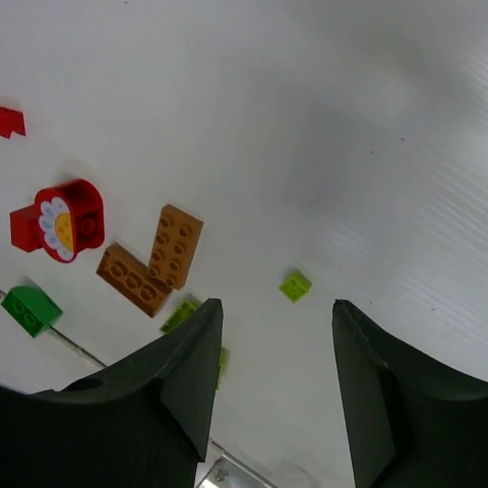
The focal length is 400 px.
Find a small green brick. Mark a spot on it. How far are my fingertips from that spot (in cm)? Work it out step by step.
Where the fingertips would meet: pixel (276, 307), depth: about 14.9 cm
Small green brick: pixel (28, 305), depth: about 37.7 cm
Ahead = object depth - fingertip depth = 37.7 - 14.9 = 22.8 cm
Right of the fingertips: about -24.0 cm
Down from the fingertips: about 3.2 cm
Total distance = sqrt(ahead^2 + right^2 + down^2) = sqrt(22.8^2 + (-24.0)^2 + 3.2^2) = 33.3 cm
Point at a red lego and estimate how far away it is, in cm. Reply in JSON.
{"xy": [6, 121], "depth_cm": 30.6}
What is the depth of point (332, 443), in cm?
34.5
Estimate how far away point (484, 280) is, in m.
0.246
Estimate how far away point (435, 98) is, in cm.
21.6
